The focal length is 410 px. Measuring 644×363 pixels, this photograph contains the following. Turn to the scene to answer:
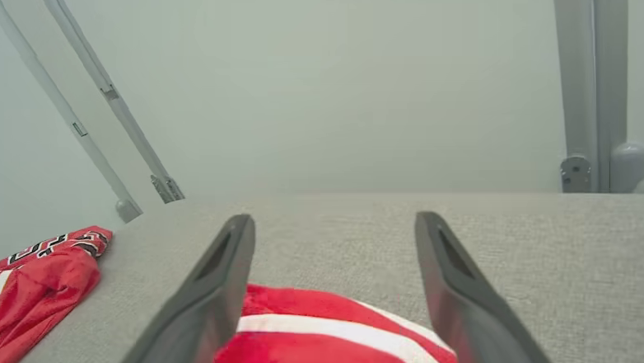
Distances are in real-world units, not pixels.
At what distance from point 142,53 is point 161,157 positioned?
0.307 metres

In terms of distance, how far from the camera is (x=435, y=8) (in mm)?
534

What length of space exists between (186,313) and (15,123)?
40.43 inches

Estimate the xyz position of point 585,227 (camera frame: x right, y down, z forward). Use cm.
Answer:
(17.0, 3.0, 26.1)

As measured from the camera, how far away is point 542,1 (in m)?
0.469

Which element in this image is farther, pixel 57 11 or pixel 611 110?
pixel 57 11

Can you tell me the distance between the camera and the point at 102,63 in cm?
99.9

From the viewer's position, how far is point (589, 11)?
457 mm

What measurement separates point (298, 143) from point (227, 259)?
71.5 cm

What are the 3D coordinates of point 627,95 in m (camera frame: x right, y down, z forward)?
(0.366, -0.103, 0.485)

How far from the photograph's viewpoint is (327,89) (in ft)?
2.276

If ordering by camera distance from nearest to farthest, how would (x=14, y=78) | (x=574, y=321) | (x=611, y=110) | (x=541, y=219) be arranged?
1. (x=574, y=321)
2. (x=541, y=219)
3. (x=611, y=110)
4. (x=14, y=78)

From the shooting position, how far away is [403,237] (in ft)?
1.023

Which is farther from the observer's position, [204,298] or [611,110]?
[611,110]

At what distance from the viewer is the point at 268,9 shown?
66.8 centimetres

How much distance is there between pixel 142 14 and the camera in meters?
0.827

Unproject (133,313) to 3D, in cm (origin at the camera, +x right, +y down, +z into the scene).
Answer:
(-16.2, 11.4, 34.6)

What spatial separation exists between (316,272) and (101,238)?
33.0cm

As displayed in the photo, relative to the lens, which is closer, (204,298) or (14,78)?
(204,298)

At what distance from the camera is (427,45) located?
0.566 m

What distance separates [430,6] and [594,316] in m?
0.446

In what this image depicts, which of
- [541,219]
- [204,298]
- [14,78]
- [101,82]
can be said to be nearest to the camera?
[204,298]

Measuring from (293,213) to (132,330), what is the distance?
17.5cm
